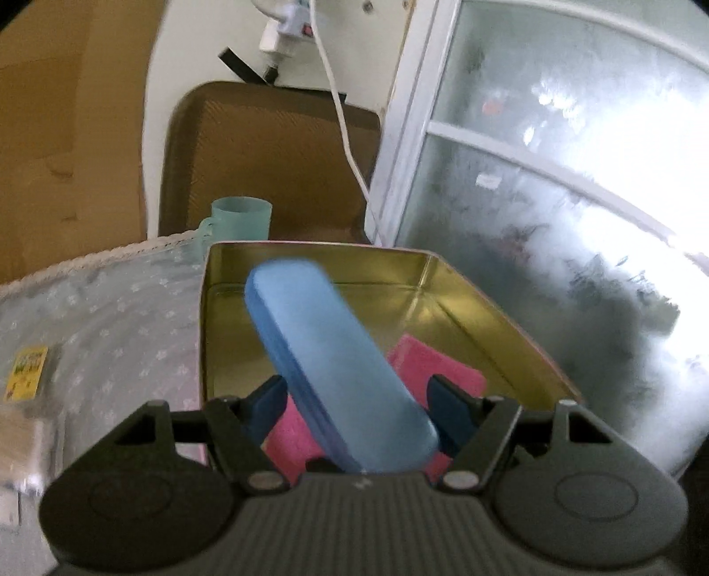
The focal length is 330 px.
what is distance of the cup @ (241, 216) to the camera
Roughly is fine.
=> ~0.37 metres
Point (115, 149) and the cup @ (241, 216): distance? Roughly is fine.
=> ~0.18 metres
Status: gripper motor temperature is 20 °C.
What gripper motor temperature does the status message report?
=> The reported gripper motor temperature is 20 °C.
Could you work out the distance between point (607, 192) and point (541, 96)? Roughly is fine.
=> ~0.16 metres
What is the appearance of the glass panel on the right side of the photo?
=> The glass panel has a frosted, translucent appearance.
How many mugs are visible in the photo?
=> One mug
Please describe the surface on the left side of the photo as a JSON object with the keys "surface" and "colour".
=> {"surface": "covered table", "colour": "grey"}
